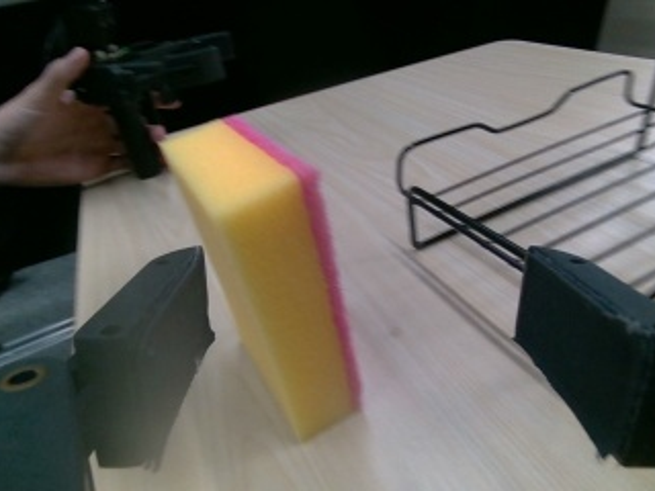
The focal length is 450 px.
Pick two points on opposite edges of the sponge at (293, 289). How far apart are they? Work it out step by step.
Real size: about 12.3 cm
Opposite edges: (222, 119), (345, 413)
Size in the image = sqrt((345 - 222)^2 + (413 - 119)^2) = 319 px
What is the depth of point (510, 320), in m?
0.21
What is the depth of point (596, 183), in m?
0.29
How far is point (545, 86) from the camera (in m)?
0.46
